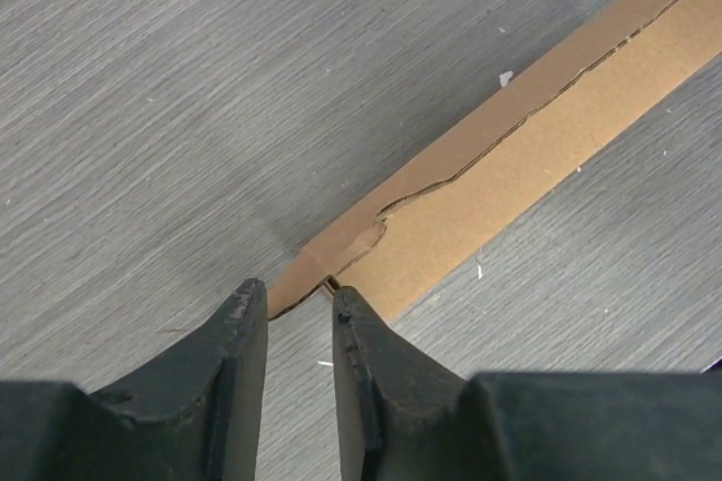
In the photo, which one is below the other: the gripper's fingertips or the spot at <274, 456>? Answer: the spot at <274, 456>
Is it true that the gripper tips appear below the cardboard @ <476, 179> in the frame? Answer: yes
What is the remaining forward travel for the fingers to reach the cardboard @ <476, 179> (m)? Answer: 0.034 m
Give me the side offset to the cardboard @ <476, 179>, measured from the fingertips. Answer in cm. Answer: right 5.3 cm
